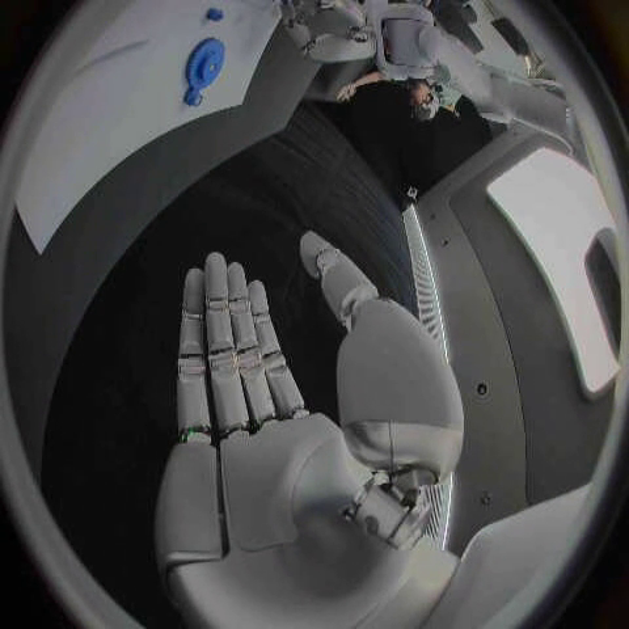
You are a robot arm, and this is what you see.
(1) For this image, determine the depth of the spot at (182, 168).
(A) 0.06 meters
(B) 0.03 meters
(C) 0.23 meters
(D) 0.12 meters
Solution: C
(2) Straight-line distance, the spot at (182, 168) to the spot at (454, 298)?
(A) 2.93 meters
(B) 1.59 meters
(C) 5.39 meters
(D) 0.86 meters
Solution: A
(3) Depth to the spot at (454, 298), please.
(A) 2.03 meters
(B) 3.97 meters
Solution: A
